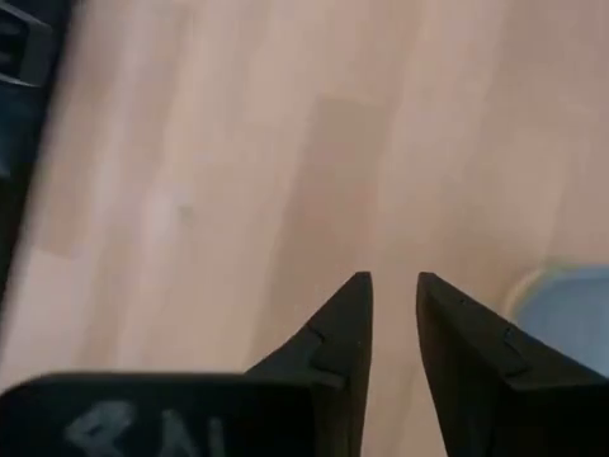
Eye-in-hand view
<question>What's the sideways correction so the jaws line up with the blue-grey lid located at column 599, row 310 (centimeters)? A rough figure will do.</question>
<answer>Right 8 centimeters.</answer>
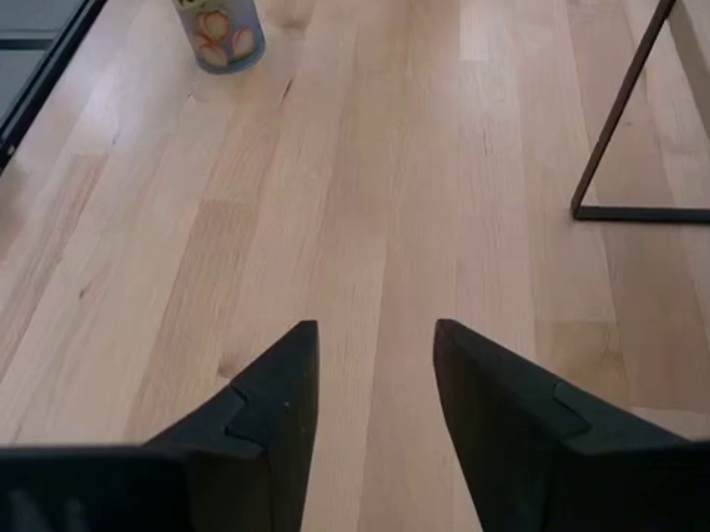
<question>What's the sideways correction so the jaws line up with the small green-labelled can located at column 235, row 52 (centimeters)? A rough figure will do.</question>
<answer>Left 10 centimeters.</answer>
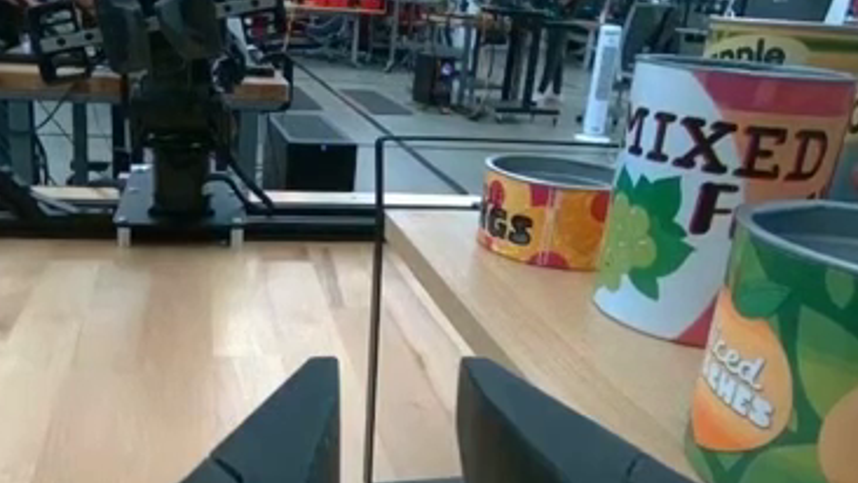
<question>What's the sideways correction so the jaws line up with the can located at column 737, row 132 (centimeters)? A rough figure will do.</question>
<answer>Right 10 centimeters.</answer>
